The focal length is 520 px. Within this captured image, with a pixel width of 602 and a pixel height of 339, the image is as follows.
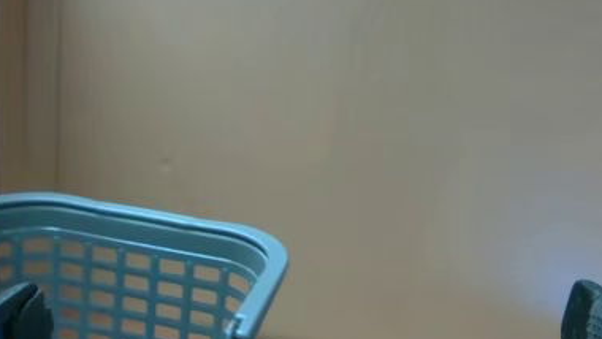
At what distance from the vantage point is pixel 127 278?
0.52m

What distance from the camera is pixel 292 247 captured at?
2.485 feet

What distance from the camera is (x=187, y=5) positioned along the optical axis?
0.70 m

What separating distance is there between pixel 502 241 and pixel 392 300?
0.571 ft

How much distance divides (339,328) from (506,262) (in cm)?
25.5

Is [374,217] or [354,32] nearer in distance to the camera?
[354,32]

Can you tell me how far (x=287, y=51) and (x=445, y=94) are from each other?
0.707 ft

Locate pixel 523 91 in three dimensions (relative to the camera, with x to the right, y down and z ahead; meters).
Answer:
(0.275, -0.097, 0.623)

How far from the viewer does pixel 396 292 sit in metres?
0.73

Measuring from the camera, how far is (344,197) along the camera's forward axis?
0.72 m

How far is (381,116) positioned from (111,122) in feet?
1.33

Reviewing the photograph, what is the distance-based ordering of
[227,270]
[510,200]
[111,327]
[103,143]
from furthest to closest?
[103,143]
[510,200]
[111,327]
[227,270]

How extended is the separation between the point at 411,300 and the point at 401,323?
40 millimetres

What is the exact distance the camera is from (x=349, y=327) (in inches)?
30.15

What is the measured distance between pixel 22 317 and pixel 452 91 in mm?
617

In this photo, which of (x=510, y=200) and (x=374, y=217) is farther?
(x=374, y=217)

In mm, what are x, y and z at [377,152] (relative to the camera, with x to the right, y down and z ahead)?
(103, -23, 690)

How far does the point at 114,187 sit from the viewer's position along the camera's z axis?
2.633 ft

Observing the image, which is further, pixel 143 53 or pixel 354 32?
pixel 143 53

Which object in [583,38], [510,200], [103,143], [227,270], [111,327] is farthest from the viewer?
[103,143]

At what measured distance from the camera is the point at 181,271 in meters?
0.51

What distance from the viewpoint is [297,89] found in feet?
2.28

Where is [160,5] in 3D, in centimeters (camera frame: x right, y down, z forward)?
(-19.7, -23.1, 71.0)
